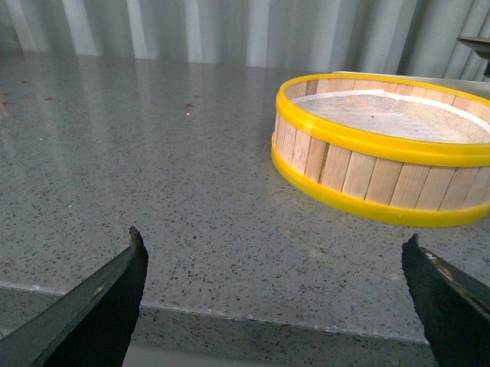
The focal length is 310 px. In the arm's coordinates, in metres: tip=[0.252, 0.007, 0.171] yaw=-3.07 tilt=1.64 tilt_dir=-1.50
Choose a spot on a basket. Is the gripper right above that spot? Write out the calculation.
Basket: at (388, 149)
Spot straight below the gripper: below the image
Offset right in the image: about 0.087 m
Offset up in the image: about 0.112 m
Image right, in the arm's axes = (cos(yaw), sin(yaw)) = (cos(-3.07), sin(-3.07)) = (-0.997, -0.072)
Image up, in the arm's axes = (-sin(yaw), cos(yaw)) = (0.072, -0.997)
Move = offset right * image right + offset up * image up = 0.087 * (-0.997, -0.072) + 0.112 * (0.072, -0.997) = (-0.079, -0.118) m
Goal = tip + move = (0.252, 0.007) + (-0.079, -0.118) = (0.173, -0.111) m
Distance to move = sqrt((-0.079)^2 + (-0.118)^2) = 0.142 m
Lined up (within 0.02 m)? 0.142 >= 0.02, so no
